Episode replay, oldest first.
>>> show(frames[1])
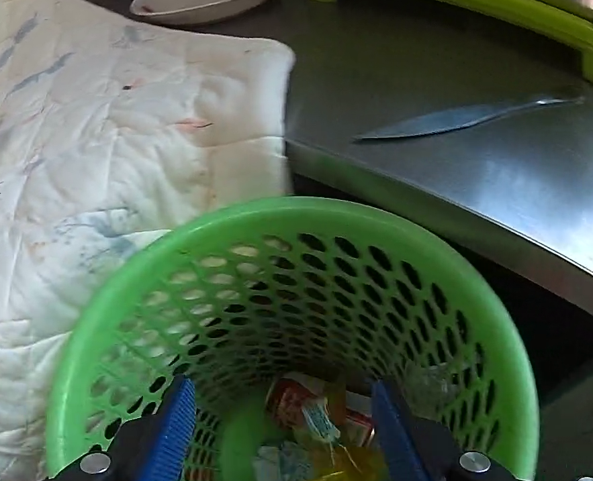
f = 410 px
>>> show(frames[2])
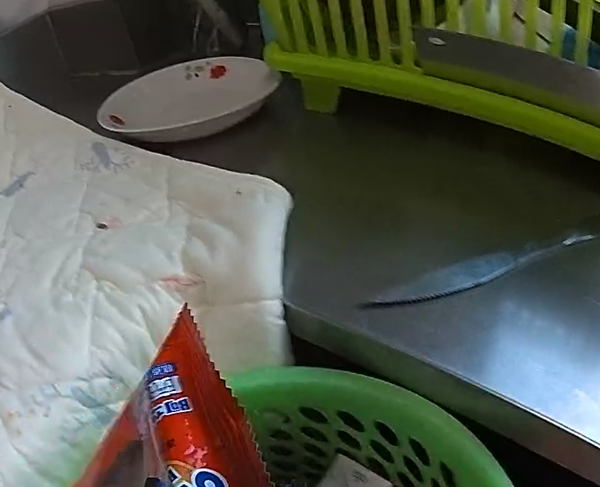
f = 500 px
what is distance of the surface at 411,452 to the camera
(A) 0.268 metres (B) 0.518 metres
A
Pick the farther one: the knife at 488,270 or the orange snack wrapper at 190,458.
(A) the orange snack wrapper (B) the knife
B
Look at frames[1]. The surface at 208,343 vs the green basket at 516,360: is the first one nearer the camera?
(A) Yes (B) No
B
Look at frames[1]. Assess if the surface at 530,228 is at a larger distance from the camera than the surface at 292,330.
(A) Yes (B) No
B
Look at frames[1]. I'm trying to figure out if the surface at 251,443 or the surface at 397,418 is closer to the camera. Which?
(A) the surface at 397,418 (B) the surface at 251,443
A
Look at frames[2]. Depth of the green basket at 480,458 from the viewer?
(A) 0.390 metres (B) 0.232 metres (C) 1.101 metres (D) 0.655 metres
B
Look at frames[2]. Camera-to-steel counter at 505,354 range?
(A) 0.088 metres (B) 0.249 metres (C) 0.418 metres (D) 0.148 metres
B
